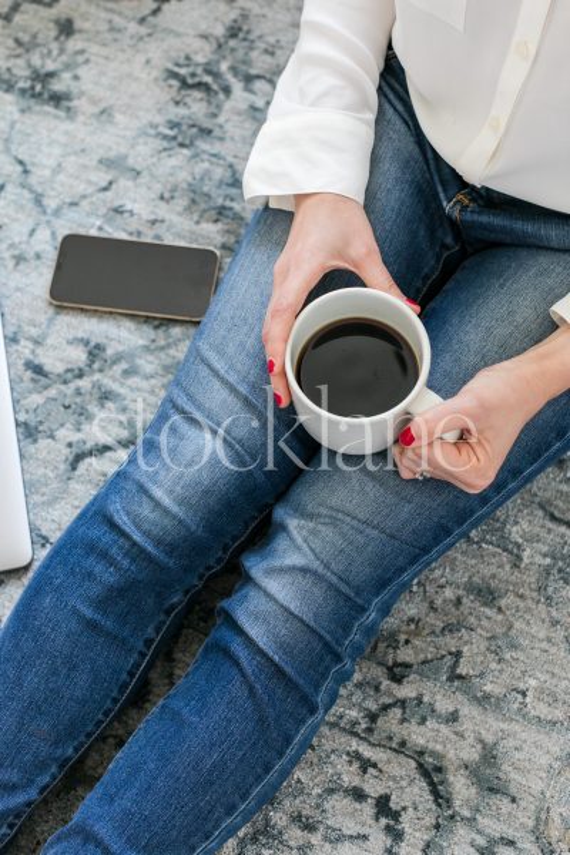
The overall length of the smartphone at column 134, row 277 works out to 0.142 m.
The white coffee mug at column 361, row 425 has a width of 0.093 m.
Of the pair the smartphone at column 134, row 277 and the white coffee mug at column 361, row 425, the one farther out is the smartphone.
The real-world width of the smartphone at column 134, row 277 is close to 0.064 m.
